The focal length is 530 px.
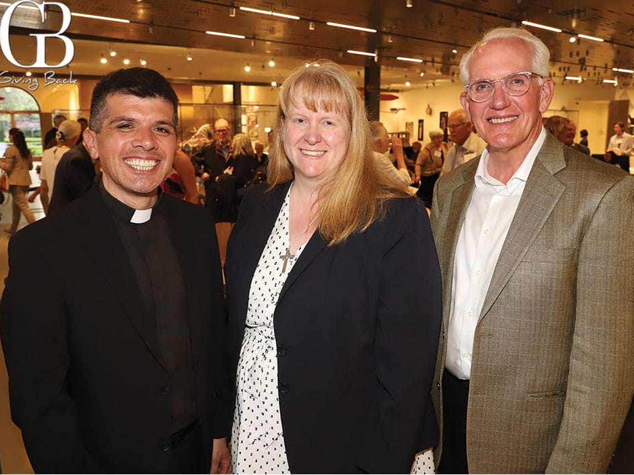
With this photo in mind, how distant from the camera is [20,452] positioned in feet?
10.6

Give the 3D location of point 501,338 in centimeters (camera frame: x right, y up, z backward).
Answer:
(57, -31, -163)

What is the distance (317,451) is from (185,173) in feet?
13.9

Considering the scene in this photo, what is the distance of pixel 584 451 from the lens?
1591mm

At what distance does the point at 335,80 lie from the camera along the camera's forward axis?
5.47ft

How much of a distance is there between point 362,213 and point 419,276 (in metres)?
0.26

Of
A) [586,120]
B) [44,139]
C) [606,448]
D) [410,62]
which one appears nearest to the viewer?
[606,448]

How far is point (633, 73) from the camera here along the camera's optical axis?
15168 mm

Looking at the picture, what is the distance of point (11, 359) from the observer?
147 centimetres

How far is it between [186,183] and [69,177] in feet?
4.61

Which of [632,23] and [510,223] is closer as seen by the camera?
[510,223]

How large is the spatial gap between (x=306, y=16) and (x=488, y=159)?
6858mm

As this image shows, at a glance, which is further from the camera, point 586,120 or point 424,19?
point 586,120

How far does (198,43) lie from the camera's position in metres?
8.83

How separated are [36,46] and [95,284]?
2.11m

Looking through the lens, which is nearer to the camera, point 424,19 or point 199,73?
point 424,19

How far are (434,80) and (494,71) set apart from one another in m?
16.4

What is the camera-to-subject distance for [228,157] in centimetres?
669

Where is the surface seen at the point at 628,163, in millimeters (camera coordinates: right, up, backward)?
(7220, 1723, -12222)

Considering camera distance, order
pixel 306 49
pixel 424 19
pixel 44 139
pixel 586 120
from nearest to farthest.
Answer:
pixel 44 139 < pixel 424 19 < pixel 306 49 < pixel 586 120

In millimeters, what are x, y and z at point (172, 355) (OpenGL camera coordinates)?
(-450, -368, -1664)

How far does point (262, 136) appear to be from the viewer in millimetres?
8343

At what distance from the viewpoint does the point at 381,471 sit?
1.64 meters
